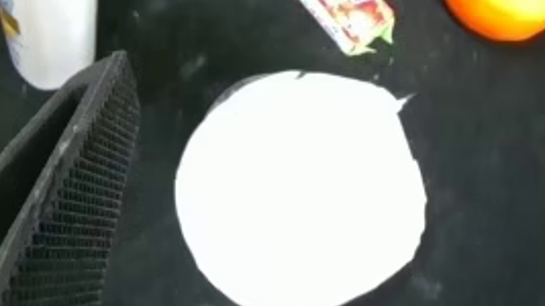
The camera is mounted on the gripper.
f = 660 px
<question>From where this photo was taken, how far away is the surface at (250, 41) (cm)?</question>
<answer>It's about 32.0 cm away.</answer>
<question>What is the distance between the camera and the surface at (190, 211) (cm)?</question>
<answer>The camera is 27.8 cm from the surface at (190, 211).</answer>
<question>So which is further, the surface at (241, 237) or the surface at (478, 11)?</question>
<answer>Farther: the surface at (478, 11)</answer>
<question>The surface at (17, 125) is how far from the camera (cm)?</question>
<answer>The surface at (17, 125) sits about 28.3 cm away.</answer>
